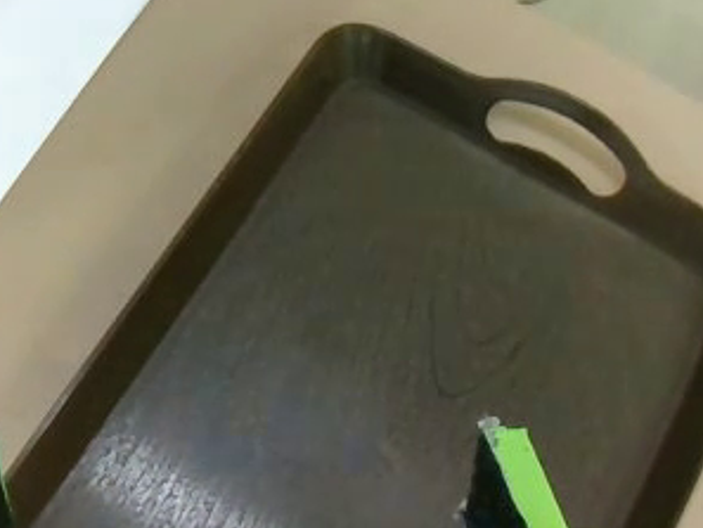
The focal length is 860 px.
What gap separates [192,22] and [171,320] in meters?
0.184

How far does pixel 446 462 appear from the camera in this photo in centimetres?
42.0

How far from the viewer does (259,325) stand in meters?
0.434

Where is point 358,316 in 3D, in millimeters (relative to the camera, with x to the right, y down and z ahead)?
(4, 27, 440)

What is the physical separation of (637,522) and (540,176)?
0.638 feet

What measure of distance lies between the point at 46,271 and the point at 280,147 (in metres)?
0.142

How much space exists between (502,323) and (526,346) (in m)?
0.018

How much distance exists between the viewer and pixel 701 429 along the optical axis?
0.421 m

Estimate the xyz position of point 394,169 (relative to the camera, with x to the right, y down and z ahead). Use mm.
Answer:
(24, -51, 468)

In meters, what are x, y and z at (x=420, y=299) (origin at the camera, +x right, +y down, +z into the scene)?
(0.036, 0.019, 0.446)

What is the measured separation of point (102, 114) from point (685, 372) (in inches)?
14.00

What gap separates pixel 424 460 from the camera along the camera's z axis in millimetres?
420

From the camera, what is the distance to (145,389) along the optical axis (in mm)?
418

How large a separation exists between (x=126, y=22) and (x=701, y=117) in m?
0.359

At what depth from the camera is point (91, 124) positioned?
0.464 metres

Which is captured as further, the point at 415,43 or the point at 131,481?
the point at 415,43

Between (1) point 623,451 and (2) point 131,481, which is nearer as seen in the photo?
(2) point 131,481

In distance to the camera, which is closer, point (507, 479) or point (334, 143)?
point (507, 479)

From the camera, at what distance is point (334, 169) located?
0.465 m

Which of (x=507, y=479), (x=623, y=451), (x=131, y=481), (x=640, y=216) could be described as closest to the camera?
(x=507, y=479)

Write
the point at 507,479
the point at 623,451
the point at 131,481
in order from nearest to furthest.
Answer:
the point at 507,479
the point at 131,481
the point at 623,451

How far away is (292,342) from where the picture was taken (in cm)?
43.2

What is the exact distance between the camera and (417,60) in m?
0.468
